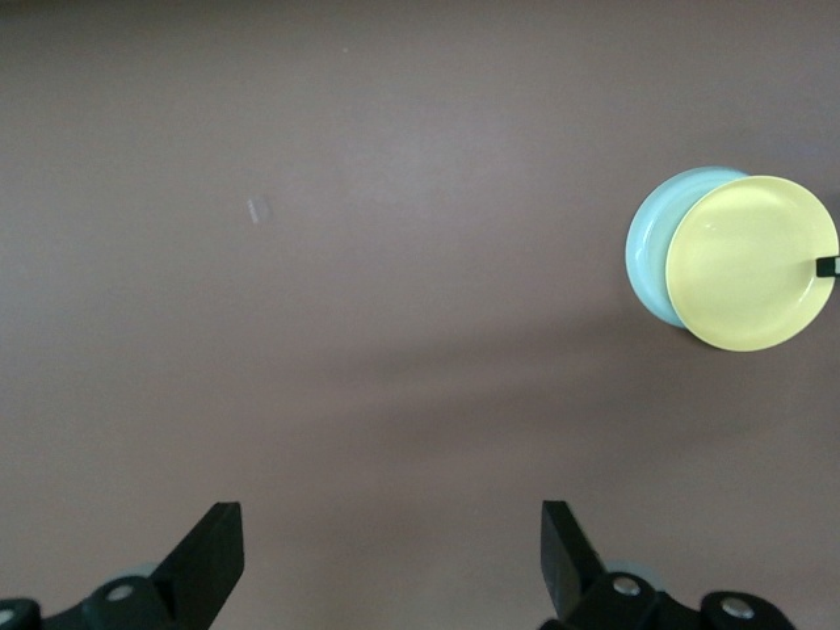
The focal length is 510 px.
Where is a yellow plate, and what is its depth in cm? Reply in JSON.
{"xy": [744, 288], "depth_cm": 51.6}
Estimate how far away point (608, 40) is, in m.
0.53
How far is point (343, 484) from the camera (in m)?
0.63
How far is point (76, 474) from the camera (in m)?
0.64
